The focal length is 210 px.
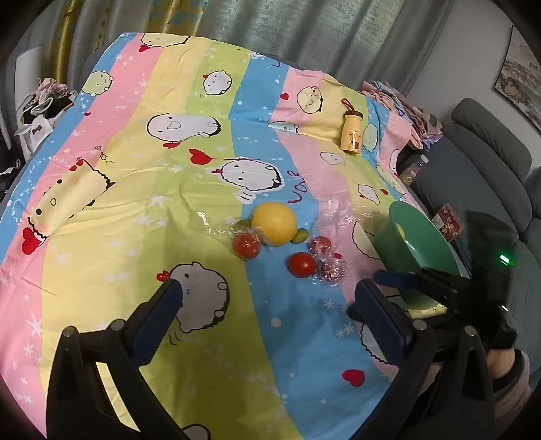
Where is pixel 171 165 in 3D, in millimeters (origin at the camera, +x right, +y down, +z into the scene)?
(-140, -78, 259)

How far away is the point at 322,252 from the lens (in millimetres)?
261

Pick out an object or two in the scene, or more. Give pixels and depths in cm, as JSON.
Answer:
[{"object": "sheet", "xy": [142, 210], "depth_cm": 19.2}, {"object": "bowl", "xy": [429, 244], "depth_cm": 34.1}, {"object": "yellow bottle", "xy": [352, 130], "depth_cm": 57.3}]

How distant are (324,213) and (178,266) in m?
0.22

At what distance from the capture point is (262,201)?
0.902ft

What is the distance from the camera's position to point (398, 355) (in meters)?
0.06

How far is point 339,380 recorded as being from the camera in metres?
0.16

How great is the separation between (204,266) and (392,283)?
214 mm

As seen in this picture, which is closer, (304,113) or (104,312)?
(104,312)

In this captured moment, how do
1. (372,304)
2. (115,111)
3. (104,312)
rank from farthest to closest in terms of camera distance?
1. (115,111)
2. (104,312)
3. (372,304)

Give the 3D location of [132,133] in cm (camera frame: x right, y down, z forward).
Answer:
(-26.7, -16.8, 30.8)

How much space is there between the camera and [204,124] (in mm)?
407

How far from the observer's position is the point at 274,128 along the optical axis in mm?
567

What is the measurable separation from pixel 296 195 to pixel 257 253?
0.12 m

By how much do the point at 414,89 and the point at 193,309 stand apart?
176.3cm

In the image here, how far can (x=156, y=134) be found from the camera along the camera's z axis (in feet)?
1.10

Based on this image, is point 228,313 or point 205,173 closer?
point 228,313

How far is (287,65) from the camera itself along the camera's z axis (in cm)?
50.3
